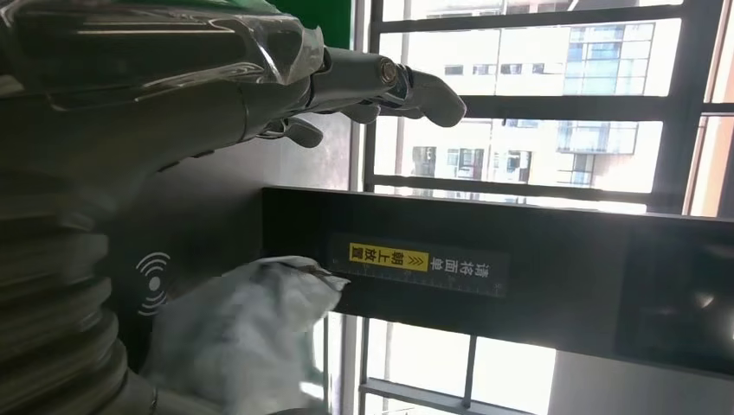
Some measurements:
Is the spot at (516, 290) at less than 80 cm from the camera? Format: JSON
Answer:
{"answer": true}
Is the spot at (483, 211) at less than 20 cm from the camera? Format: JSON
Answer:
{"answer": false}
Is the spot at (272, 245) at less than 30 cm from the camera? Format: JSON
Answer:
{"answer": false}
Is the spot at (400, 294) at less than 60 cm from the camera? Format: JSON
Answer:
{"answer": true}
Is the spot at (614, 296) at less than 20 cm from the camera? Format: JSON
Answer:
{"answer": false}
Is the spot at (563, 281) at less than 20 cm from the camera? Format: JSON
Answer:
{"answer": false}
